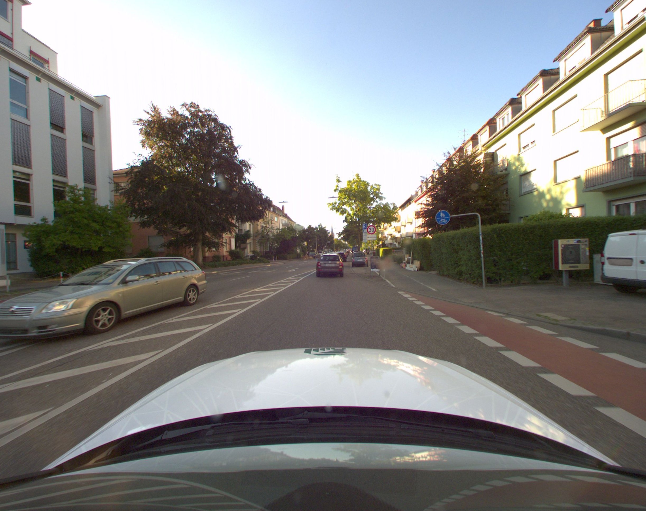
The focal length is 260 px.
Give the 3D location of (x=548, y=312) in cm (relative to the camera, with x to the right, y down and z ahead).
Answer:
(542, 136, 623)

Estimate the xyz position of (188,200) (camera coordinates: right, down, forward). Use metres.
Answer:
(-12.49, -5.04, 23.69)

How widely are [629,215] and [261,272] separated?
66.8 ft

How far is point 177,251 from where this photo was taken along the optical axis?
100 feet

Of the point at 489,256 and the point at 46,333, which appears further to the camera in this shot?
the point at 489,256

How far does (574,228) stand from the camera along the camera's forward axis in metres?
9.63

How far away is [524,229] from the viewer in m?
9.79

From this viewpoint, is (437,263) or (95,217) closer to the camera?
(437,263)

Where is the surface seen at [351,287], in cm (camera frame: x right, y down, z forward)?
(130, 141, 1165)

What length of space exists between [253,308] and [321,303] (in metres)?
1.99

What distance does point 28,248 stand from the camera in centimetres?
2008

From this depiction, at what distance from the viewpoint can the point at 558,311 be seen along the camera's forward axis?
20.6ft

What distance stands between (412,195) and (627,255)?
45.1 meters

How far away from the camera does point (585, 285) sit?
8987mm

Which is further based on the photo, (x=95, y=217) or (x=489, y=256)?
(x=95, y=217)

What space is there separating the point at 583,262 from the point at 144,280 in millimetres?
13242

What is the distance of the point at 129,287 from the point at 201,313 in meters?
1.69

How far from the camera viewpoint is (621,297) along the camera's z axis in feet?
22.8

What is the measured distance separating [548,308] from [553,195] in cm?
1319

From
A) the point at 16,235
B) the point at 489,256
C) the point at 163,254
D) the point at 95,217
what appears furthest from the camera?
the point at 163,254

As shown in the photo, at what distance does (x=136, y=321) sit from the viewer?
6097mm

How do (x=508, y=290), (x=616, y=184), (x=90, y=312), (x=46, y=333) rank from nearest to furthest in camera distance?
(x=46, y=333) < (x=90, y=312) < (x=508, y=290) < (x=616, y=184)

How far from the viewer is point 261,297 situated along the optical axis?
9.01 metres
